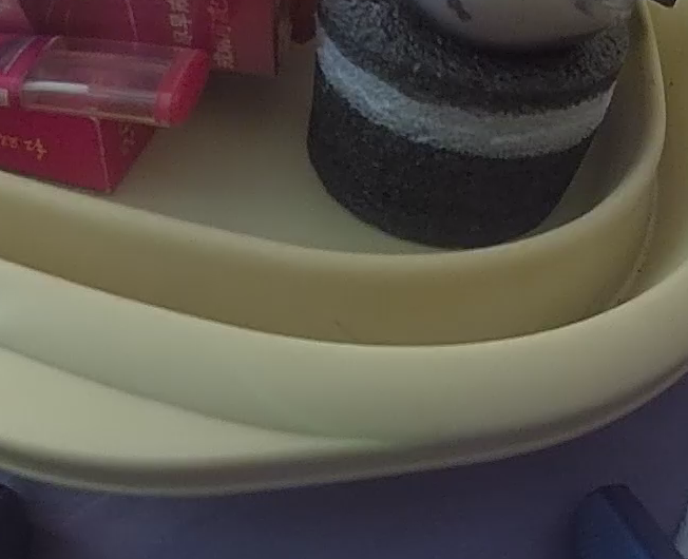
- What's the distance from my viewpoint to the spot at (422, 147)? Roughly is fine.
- about 13 cm
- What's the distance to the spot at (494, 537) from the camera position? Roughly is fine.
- about 11 cm
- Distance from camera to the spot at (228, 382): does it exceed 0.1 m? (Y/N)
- N
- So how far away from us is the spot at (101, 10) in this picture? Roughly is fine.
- about 12 cm
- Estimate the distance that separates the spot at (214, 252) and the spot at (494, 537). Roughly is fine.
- about 7 cm
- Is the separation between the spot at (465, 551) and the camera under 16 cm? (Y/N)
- Y
